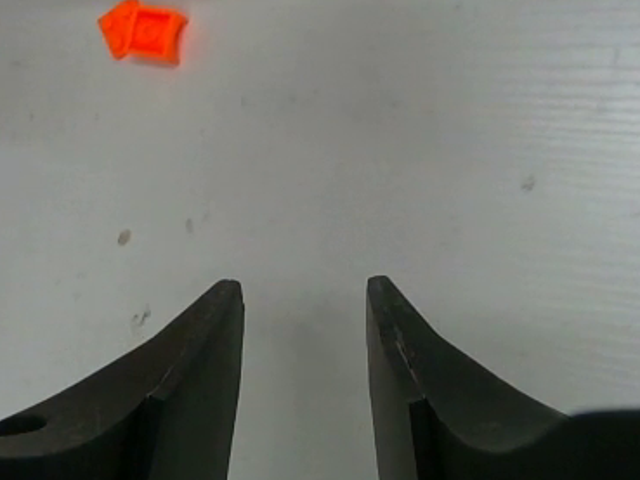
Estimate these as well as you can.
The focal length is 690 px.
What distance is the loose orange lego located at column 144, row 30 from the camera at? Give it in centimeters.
around 21.9cm

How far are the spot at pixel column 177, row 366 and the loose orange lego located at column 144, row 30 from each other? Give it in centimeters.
around 15.5cm

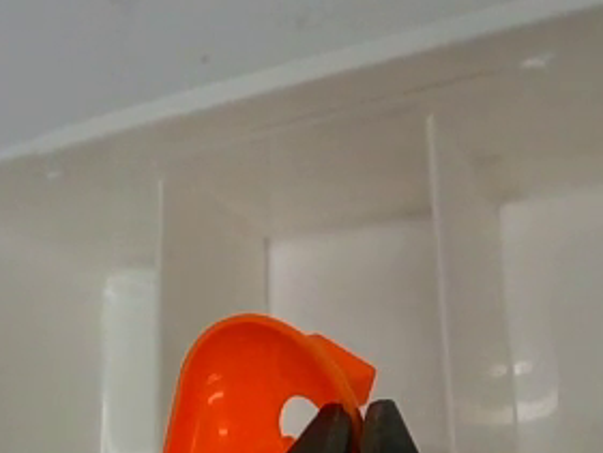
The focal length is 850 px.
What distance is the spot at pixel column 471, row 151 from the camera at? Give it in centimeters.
around 24.3cm

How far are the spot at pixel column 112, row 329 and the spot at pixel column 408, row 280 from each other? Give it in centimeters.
around 12.7cm

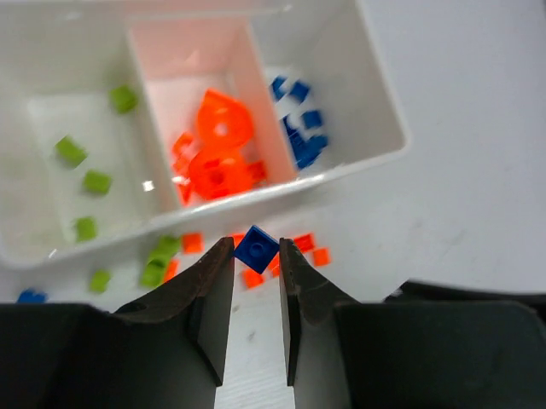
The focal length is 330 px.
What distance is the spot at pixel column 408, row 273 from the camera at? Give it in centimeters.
around 35.4cm

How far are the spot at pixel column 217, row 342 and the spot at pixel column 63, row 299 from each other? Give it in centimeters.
around 19.4cm

